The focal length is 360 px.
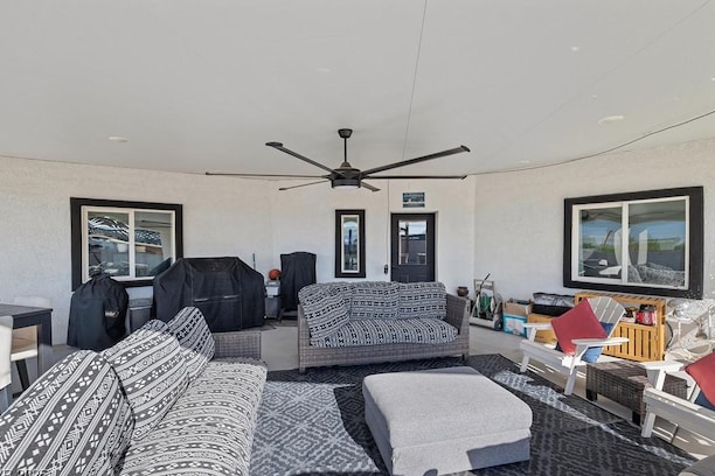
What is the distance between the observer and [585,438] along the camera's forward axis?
266 cm

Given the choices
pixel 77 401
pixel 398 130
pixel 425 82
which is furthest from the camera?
pixel 398 130

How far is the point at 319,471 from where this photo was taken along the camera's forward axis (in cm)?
227

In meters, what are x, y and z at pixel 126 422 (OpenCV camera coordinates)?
(-1.15, 0.92, 1.77)

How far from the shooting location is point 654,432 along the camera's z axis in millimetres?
2755

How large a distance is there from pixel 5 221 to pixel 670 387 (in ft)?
24.8

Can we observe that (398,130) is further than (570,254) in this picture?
No

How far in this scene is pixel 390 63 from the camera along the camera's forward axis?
7.89ft

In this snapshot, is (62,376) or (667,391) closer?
(62,376)

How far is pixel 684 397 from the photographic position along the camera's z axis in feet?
9.26

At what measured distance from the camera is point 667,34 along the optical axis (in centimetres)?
210

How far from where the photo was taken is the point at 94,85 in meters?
2.69

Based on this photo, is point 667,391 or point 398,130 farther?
point 398,130

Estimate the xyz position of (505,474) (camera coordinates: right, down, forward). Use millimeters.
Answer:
(938, 1504, 2275)

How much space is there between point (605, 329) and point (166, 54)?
15.4 feet

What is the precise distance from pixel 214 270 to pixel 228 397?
3.77 m

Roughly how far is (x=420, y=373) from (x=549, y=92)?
2.51 metres

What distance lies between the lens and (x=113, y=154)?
15.8 ft

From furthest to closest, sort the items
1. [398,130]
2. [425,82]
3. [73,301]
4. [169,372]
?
[73,301] > [398,130] > [425,82] > [169,372]

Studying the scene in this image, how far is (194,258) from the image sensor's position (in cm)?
580

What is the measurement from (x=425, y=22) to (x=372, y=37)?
0.32m

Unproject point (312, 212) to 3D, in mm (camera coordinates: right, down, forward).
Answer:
(-905, -503, 7172)

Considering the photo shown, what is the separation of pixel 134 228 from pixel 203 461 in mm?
5323
